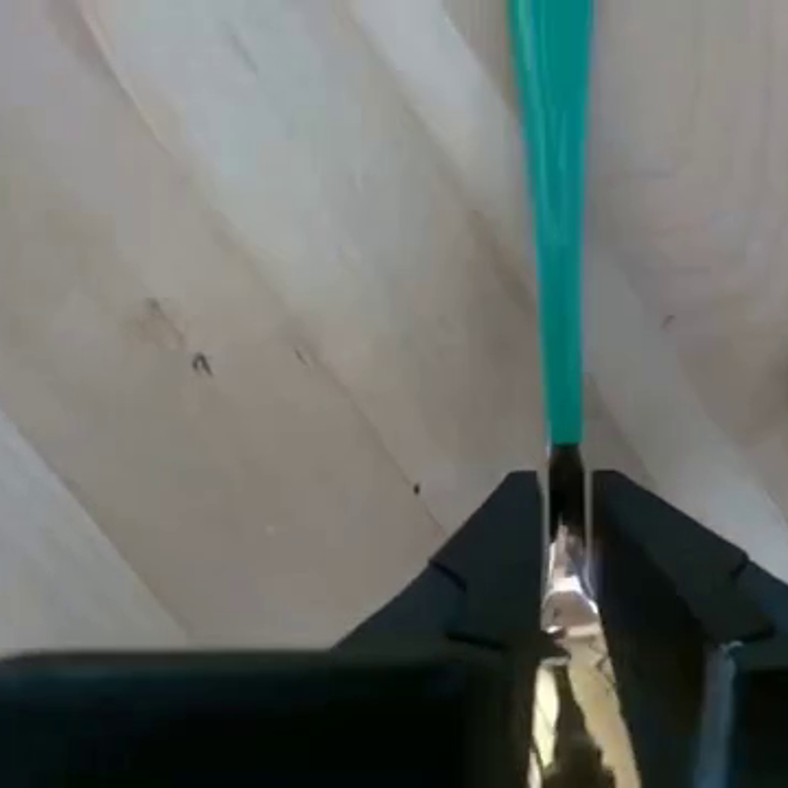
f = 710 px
How big is the gap between the gripper tips and the green handle @ (554, 241), in metres? A rough figure will do. -> around 0.04 metres
